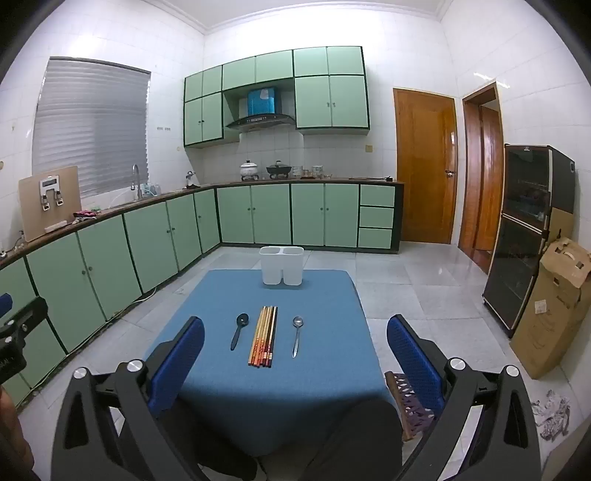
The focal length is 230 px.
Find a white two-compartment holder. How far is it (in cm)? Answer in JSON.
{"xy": [282, 265], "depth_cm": 78.7}
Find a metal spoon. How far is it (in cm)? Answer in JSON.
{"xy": [296, 334], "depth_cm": 56.8}
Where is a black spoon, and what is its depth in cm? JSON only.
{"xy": [238, 330], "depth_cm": 57.0}
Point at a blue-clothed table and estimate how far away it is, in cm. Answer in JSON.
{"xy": [325, 296], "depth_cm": 73.6}
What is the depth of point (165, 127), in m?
2.17
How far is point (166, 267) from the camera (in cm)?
183.5
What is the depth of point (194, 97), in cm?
227.7
